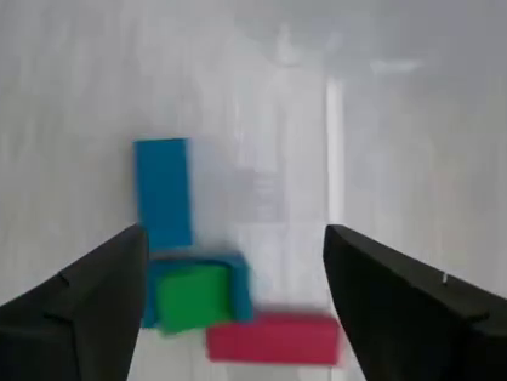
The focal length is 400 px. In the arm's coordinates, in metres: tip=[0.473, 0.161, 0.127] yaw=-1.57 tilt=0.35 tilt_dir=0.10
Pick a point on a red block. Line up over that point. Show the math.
Red block: pixel (274, 337)
Spot straight below the gripper: (221, 207)
Error right in the picture ≈ 0.029 m
Error up in the picture ≈ -0.071 m
Picture right, in the arm's axes = (cos(yaw), sin(yaw)) = (cos(-1.57), sin(-1.57)) = (0.001, -1.000)
Picture up, in the arm's axes = (-sin(yaw), cos(yaw)) = (1.000, 0.001)
Move = error right · picture right + error up · picture up = 0.029 · (0.001, -1.000) + (-0.071) · (1.000, 0.001) = (-0.071, -0.029) m
Goal = tip + move = (0.473, 0.161) + (-0.071, -0.029) = (0.402, 0.132) m
Length of the move = √((-0.071)² + (-0.029)²) = 0.077 m
Lined up before moving (within 0.02 m)? 0.077 ≥ 0.02, so no
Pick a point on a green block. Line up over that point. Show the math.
Green block: pixel (193, 296)
Spot straight below the gripper: (221, 207)
Error right in the picture ≈ -0.015 m
Error up in the picture ≈ -0.042 m
Picture right, in the arm's axes = (cos(yaw), sin(yaw)) = (cos(-1.57), sin(-1.57)) = (0.001, -1.000)
Picture up, in the arm's axes = (-sin(yaw), cos(yaw)) = (1.000, 0.001)
Move = error right · picture right + error up · picture up = -0.015 · (0.001, -1.000) + (-0.042) · (1.000, 0.001) = (-0.042, 0.015) m
Goal = tip + move = (0.473, 0.161) + (-0.042, 0.015) = (0.431, 0.176) m
Length of the move = √((-0.042)² + 0.015²) = 0.045 m
Lined up before moving (within 0.02 m)? 0.045 ≥ 0.02, so no
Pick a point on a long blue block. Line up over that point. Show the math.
Long blue block: pixel (161, 193)
Spot straight below the gripper: (221, 207)
Error right in the picture ≈ -0.033 m
Error up in the picture ≈ 0.009 m
Picture right, in the arm's axes = (cos(yaw), sin(yaw)) = (cos(-1.57), sin(-1.57)) = (0.001, -1.000)
Picture up, in the arm's axes = (-sin(yaw), cos(yaw)) = (1.000, 0.001)
Move = error right · picture right + error up · picture up = -0.033 · (0.001, -1.000) + 0.009 · (1.000, 0.001) = (0.009, 0.033) m
Goal = tip + move = (0.473, 0.161) + (0.009, 0.033) = (0.482, 0.194) m
Length of the move = √(0.009² + 0.033²) = 0.034 m
Lined up before moving (within 0.02 m)? 0.034 ≥ 0.02, so no
